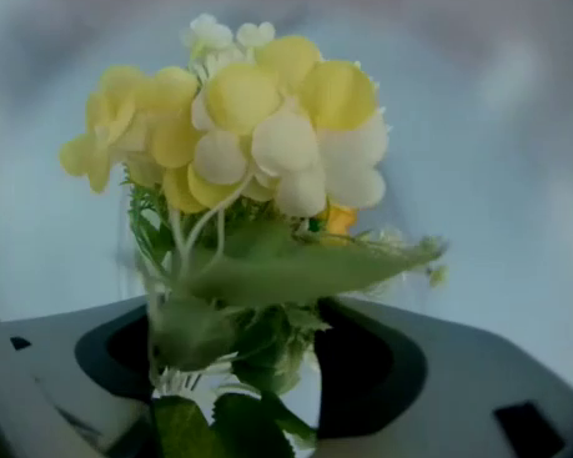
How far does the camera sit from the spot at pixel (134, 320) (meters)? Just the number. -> 0.062
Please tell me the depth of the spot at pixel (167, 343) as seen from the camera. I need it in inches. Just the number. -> 2.8
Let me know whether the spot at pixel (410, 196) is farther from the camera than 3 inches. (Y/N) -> Y
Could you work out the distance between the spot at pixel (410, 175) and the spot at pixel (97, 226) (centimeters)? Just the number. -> 33.9
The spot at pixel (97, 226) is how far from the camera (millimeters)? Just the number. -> 136
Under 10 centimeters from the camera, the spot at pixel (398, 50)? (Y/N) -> N
